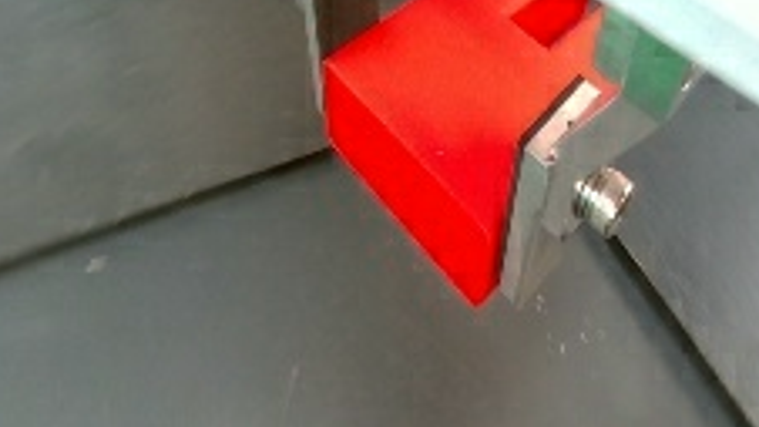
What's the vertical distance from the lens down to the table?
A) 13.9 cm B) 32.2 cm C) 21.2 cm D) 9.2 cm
C)
